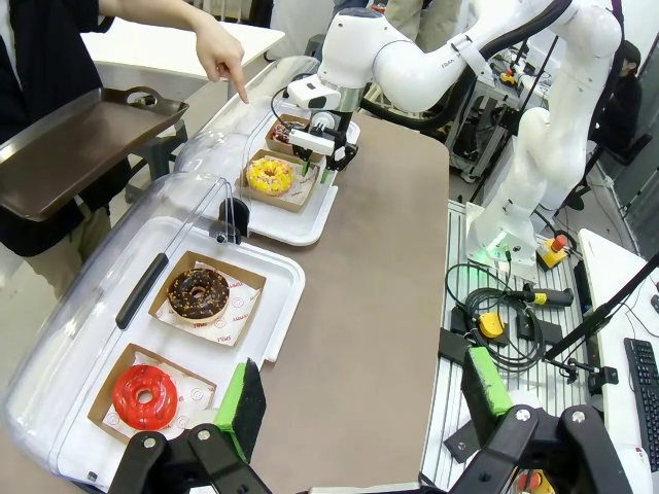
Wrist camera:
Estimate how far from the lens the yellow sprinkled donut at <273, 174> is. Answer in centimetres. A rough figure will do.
about 74 centimetres
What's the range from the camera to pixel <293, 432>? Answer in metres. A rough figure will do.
about 0.47 metres
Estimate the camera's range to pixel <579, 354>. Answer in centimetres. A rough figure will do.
about 80 centimetres
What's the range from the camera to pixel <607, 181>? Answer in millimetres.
about 2920 millimetres
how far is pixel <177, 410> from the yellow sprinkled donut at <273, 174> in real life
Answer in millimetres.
about 483 millimetres
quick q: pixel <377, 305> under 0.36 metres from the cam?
no
